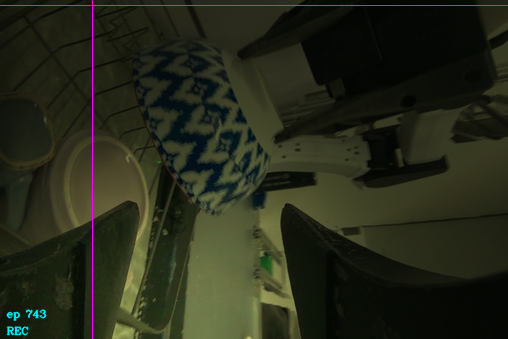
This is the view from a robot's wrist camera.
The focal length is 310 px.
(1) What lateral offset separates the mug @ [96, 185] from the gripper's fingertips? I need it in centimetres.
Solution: Maybe 8.5 centimetres left.
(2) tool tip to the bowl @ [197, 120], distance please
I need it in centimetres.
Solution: Close to 4.3 centimetres.
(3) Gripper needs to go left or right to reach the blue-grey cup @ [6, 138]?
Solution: Looks like left.
